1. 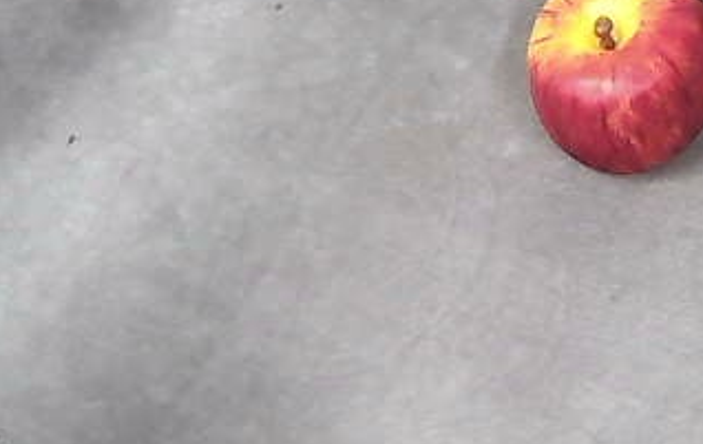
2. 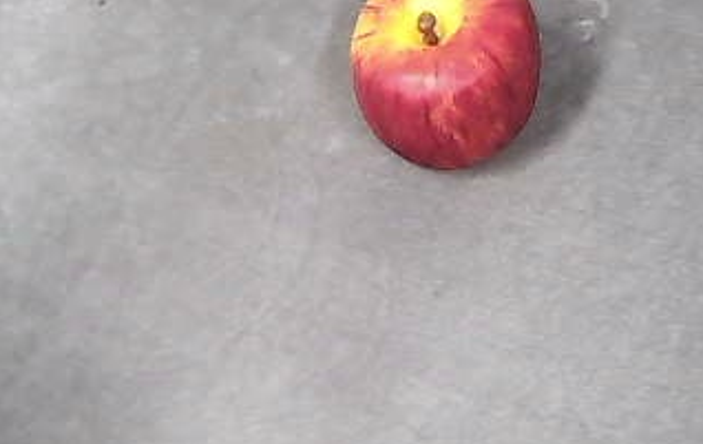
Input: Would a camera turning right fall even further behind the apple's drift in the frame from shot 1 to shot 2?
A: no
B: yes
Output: B
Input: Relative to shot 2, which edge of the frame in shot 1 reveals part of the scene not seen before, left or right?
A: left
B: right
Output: A
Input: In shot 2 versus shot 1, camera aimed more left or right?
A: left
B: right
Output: B
